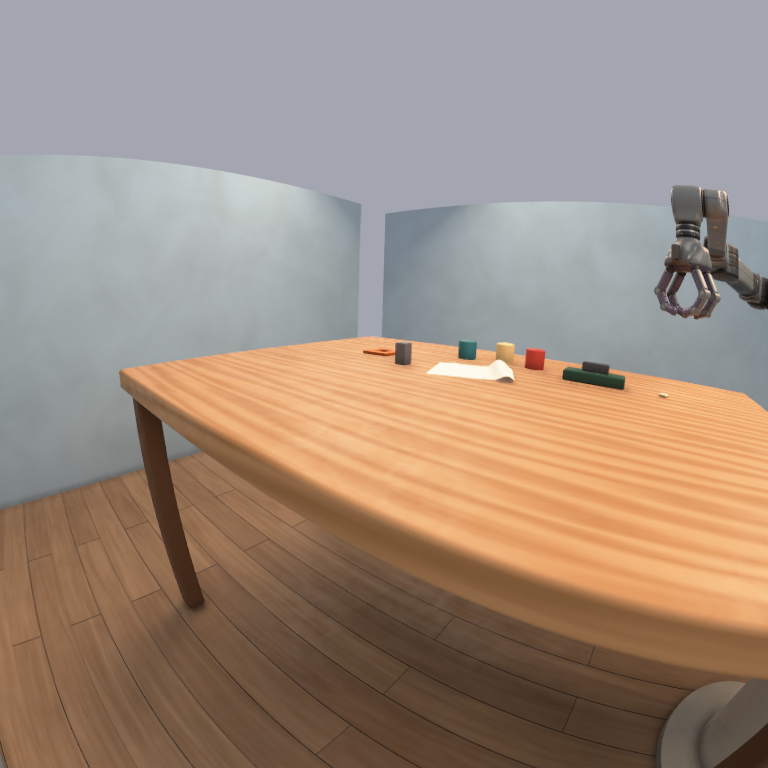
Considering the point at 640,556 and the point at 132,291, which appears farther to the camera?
the point at 132,291

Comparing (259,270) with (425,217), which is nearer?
(259,270)

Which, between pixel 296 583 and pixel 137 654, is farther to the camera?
pixel 296 583

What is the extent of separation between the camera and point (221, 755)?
1.520ft

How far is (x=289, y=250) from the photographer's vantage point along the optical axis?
92.52 inches

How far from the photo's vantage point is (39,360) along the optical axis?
1229 mm

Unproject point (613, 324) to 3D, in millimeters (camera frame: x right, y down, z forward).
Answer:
(1548, -401, 2158)

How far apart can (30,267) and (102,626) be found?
60.98 inches

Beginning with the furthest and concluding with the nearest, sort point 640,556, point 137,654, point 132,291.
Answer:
point 132,291
point 137,654
point 640,556

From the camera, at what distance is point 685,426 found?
18.33 inches

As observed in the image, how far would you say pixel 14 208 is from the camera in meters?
0.957

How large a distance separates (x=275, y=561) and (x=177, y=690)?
0.621m

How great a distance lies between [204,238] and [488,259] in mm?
1990

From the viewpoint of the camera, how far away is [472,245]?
8.847 ft

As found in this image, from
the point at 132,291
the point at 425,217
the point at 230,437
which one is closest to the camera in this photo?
the point at 230,437

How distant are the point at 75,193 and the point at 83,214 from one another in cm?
12.3

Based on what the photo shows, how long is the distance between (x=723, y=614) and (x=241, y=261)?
94.61 inches

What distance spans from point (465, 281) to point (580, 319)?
94.3cm

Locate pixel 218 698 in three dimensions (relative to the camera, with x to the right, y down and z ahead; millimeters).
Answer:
(-409, 777, 620)

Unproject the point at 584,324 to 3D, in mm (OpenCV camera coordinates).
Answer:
(1382, -410, 2287)

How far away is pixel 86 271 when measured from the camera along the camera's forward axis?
1.353 m

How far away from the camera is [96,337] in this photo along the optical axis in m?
1.464

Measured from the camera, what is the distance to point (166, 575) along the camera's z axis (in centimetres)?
102.7
